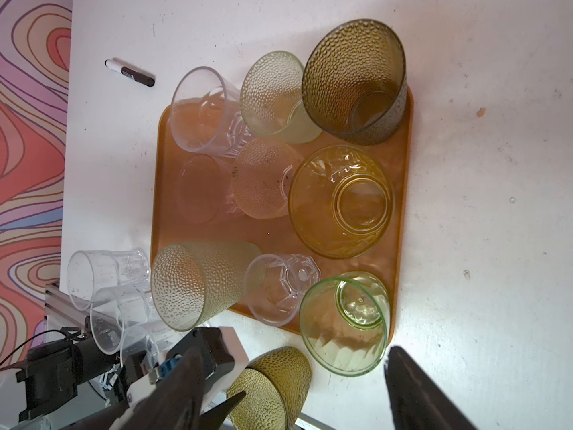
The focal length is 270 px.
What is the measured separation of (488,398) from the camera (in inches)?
9.23

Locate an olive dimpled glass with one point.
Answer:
(274,394)

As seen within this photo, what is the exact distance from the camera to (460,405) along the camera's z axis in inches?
9.63

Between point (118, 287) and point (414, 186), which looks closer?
point (414, 186)

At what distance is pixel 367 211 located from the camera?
27.8 cm

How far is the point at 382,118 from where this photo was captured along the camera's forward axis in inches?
7.23

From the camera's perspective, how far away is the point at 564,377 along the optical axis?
0.210 m

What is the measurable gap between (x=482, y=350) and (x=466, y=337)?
14 mm

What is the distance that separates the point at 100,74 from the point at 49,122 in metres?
0.208

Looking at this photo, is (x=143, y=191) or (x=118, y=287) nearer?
(x=118, y=287)

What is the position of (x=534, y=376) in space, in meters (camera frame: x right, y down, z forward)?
(0.202, 0.123, 0.219)

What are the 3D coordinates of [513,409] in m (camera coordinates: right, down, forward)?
(0.190, 0.152, 0.226)

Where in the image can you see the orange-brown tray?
(274, 236)

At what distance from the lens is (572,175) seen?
207 mm

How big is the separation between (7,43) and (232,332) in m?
0.782

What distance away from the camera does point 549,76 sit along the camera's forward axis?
0.213 meters

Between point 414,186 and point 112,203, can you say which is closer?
point 414,186

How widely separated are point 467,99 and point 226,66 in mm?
305

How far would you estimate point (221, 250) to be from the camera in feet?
0.922
